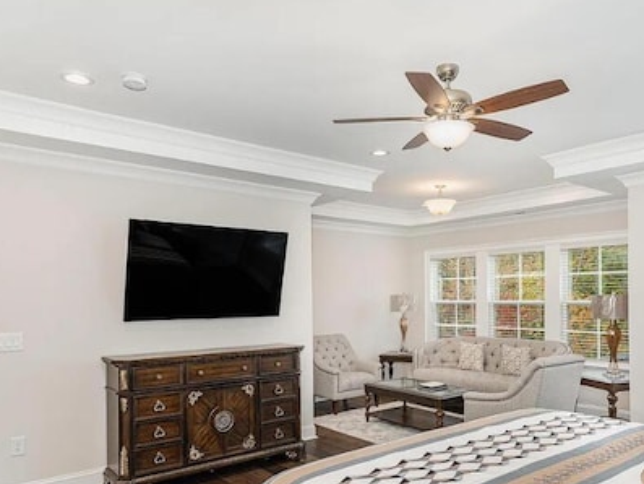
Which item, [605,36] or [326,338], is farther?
[326,338]

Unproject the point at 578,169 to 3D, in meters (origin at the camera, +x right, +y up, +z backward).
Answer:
(2.15, 0.60, -4.48)

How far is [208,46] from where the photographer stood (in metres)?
2.73

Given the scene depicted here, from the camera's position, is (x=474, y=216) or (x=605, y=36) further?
(x=474, y=216)

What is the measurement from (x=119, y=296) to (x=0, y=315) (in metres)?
0.79

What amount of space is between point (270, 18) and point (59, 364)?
2.95 m

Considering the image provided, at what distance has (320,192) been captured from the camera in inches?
208

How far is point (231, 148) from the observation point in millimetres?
4317

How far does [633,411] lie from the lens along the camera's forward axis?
4331 millimetres

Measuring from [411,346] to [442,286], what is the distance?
1.05 m

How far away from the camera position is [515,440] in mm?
2624

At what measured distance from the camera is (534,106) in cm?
349

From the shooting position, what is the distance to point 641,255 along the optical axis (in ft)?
14.2

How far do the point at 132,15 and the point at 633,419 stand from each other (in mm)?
4647

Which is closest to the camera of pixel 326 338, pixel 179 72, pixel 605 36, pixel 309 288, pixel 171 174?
pixel 605 36

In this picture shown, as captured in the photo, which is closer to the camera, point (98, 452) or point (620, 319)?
point (98, 452)

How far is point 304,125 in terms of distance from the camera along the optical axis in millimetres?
3889

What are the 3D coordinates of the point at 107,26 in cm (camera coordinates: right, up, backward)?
(-95, 95, -255)

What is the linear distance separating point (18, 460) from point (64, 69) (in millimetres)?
2641

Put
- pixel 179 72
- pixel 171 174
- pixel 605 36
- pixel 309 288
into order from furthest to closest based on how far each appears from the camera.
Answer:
pixel 309 288 > pixel 171 174 > pixel 179 72 > pixel 605 36

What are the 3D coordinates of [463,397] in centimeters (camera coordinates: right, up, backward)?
(138, -151, -511)

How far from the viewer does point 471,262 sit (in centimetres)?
756

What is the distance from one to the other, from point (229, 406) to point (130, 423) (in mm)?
763
